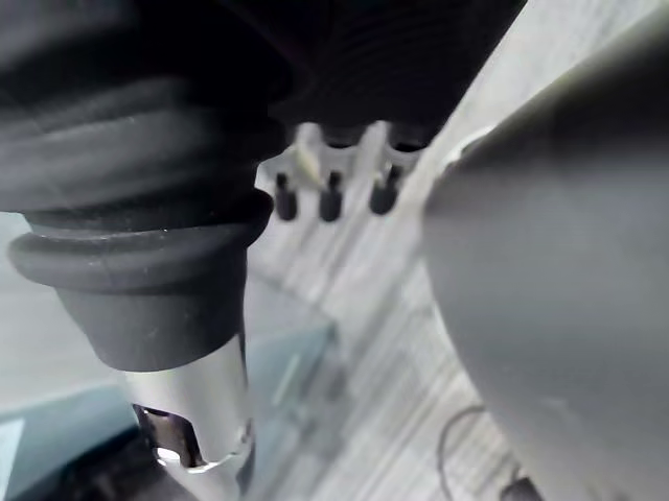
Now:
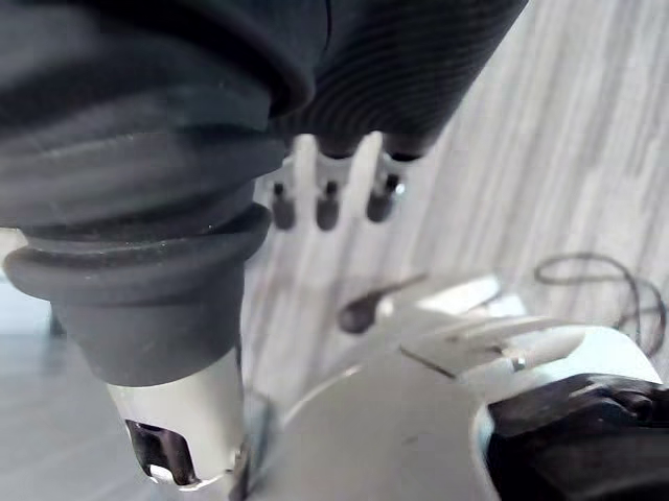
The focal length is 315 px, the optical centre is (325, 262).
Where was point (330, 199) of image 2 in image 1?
moved
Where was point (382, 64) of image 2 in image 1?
on the gripper
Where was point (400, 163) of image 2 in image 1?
on the gripper
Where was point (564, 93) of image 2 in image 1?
out of view
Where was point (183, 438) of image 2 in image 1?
on the gripper
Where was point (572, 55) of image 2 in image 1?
out of view
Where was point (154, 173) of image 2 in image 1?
on the gripper
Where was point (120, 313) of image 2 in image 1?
on the gripper
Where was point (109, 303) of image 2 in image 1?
on the gripper
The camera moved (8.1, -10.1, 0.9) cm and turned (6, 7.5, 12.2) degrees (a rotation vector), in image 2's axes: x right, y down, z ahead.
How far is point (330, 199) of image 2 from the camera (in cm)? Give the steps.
Same point in image 1: it moved, so can't triangulate
Depth by eye ≈ 17.3 cm
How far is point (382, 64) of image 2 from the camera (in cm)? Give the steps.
Same point in image 1: it moves with the camera, so can't triangulate
Depth by eye ≈ 6.6 cm
